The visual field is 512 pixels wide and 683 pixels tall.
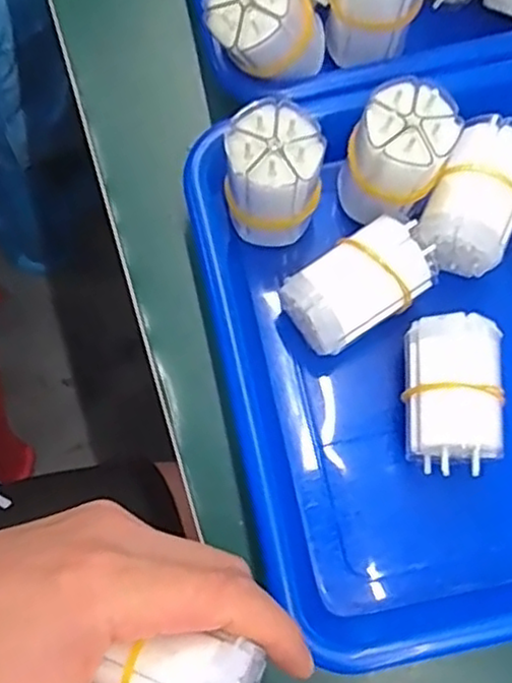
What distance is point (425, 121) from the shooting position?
0.30 m

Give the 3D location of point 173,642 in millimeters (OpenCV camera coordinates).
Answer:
(-27, 97, 211)

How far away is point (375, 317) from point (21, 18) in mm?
525

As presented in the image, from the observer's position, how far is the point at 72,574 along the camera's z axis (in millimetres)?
200

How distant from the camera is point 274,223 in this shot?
1.031 feet

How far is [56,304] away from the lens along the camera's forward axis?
1098 mm

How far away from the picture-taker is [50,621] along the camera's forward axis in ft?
0.65

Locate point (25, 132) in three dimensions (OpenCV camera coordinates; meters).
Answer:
(-0.260, -0.228, 0.816)

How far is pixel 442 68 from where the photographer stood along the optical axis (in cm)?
34.4

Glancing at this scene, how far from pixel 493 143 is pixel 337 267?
0.295 ft

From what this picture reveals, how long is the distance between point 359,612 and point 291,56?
246mm

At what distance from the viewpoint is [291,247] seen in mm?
341

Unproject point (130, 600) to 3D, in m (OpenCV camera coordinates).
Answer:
(-0.038, 0.078, 0.199)

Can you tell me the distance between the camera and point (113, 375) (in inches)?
43.61

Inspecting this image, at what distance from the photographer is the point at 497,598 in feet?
0.96
